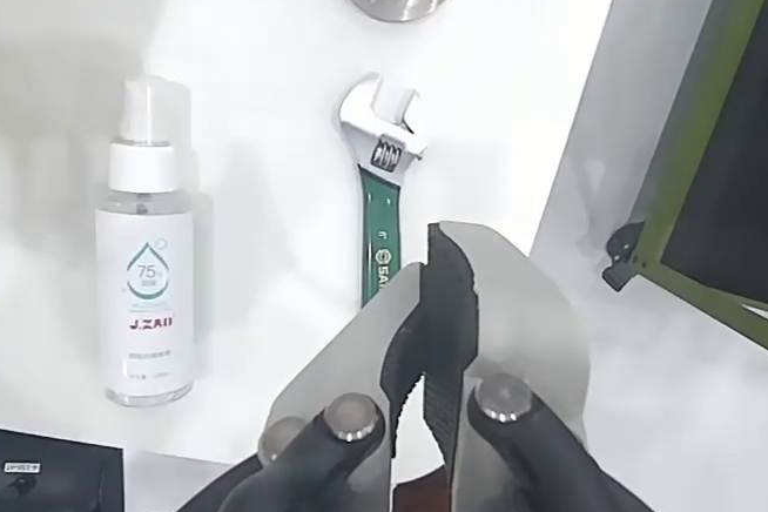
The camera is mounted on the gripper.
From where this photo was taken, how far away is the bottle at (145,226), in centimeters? Around 23.3 centimeters
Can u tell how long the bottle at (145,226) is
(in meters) Around 0.143 meters
